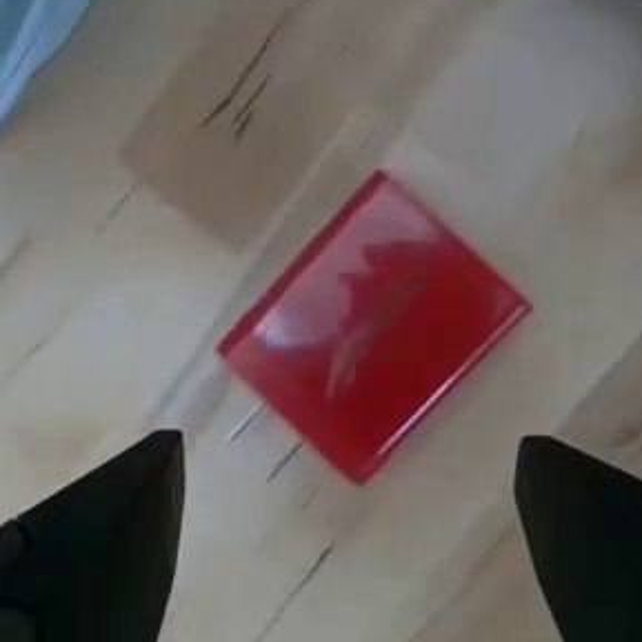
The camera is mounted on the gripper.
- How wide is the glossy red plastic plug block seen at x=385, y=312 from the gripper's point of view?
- 5.8 cm
